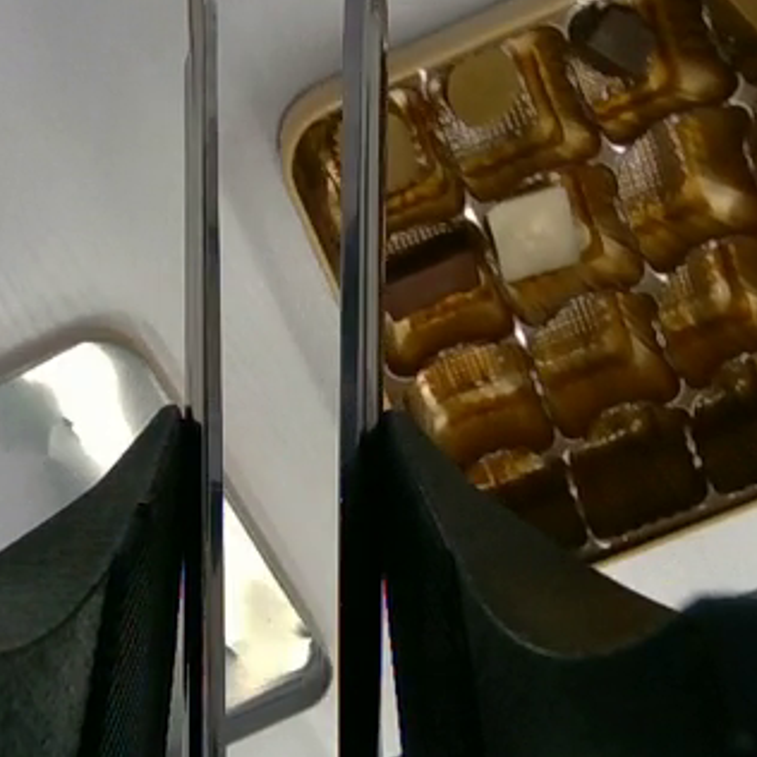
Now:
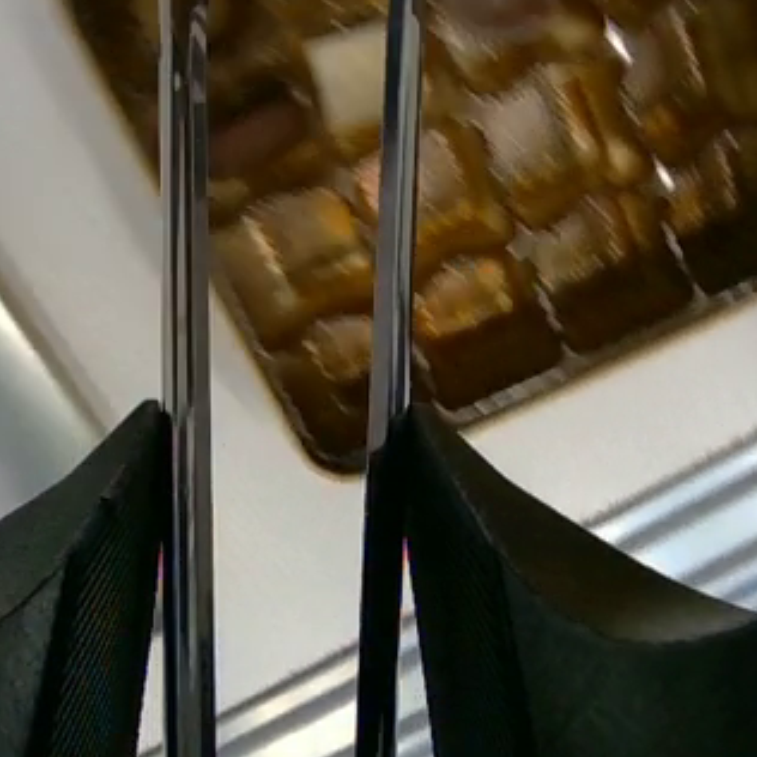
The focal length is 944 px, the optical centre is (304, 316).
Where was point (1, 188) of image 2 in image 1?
[181, 312]
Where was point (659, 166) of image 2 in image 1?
out of view
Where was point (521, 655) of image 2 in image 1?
on the gripper
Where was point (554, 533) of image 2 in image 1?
on the gripper
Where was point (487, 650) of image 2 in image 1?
on the gripper
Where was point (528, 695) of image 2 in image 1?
on the gripper
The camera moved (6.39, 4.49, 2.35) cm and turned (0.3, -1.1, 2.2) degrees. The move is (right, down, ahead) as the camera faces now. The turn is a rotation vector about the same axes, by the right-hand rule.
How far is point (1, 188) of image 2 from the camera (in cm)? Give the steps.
Match in image 1: (181, 312)
Lens distortion: small
Corrected for the turn = (181, 312) rotated by (-0.3, 1.1, -2.2) degrees = (199, 321)
Shift in x = 199 - 1 = 198 px
Pixels from centre = 199 - 304 = -105 px
Depth = (focal length * move right - pixels from centre * move ahead) / shift = (944 * 6.39 - (-105) * 2.35) / 198 = (6032.16 - (-246.75)) / 198 = 6278.91 / 198 = 31.7 cm
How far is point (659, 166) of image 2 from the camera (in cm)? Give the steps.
Match in image 1: out of view, so can't triangulate
Depth by eye ≈ 28.3 cm
